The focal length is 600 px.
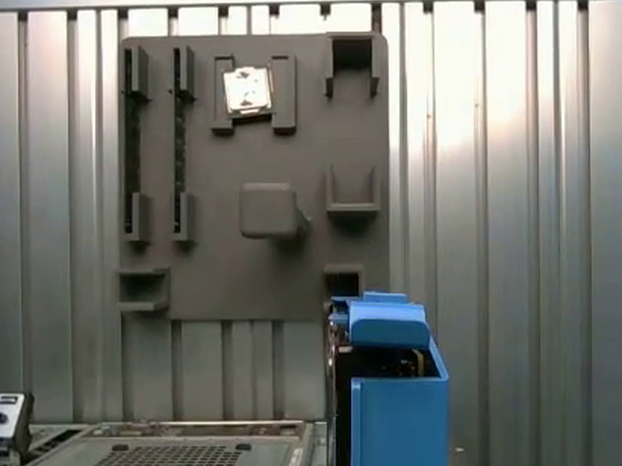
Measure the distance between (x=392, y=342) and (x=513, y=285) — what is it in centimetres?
36.3

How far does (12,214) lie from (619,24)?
0.50 m

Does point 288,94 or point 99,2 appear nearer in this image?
point 288,94

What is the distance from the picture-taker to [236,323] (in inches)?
18.30

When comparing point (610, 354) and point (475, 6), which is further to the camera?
point (475, 6)

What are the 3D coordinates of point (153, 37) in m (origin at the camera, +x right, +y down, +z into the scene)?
(-0.120, -0.150, 0.476)

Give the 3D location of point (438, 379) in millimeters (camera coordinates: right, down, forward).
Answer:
(25, 29, 115)

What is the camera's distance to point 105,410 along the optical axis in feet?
1.54

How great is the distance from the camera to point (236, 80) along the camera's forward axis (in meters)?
0.46

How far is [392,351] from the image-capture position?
0.402 feet

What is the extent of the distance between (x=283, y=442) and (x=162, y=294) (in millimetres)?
145

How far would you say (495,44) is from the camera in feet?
1.53

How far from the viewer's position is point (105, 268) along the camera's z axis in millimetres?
475

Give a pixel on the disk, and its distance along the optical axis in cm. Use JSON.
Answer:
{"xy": [391, 413], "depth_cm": 11.4}

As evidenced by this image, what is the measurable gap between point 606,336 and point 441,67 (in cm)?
24.5

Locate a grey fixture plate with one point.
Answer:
(251,179)

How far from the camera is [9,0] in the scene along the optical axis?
493 mm

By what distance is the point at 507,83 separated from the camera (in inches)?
18.29
